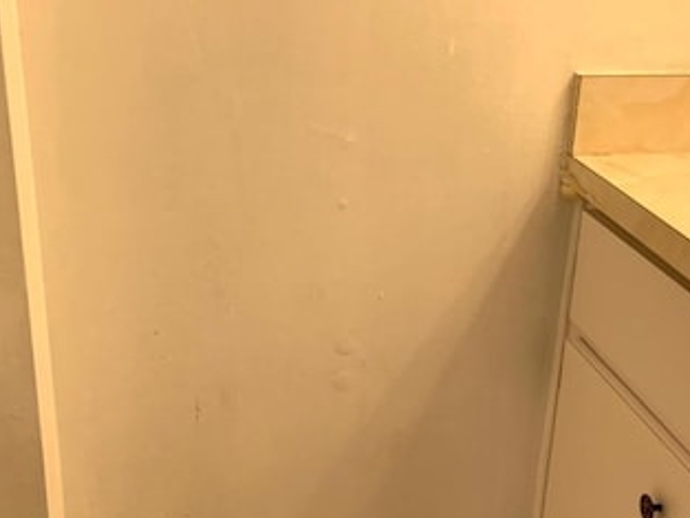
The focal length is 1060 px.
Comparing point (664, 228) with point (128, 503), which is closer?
point (664, 228)

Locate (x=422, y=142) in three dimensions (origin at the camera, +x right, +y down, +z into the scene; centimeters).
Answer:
(10, -16, 147)

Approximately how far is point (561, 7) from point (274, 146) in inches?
16.3

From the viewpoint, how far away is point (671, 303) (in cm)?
124

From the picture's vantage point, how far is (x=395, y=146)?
1469 mm

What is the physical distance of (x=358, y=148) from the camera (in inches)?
57.5

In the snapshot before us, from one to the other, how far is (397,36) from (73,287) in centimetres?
56

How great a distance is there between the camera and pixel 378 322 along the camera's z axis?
1.56 meters

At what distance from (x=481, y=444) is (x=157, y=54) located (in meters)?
0.78

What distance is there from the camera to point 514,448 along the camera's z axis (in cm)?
169

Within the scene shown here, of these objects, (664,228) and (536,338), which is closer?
(664,228)

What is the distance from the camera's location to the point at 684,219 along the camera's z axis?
1.24 meters

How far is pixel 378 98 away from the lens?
4.72ft

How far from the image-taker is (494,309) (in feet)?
5.20

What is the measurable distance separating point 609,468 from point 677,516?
0.65 feet

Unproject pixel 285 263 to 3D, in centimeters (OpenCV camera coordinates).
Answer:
(-8, 1, 150)

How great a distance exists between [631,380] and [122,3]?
0.80 m

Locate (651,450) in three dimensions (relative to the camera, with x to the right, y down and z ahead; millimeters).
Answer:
(365, 230, 1292)

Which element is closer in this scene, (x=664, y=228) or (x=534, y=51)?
(x=664, y=228)

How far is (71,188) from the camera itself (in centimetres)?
141

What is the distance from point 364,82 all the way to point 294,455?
0.58 metres
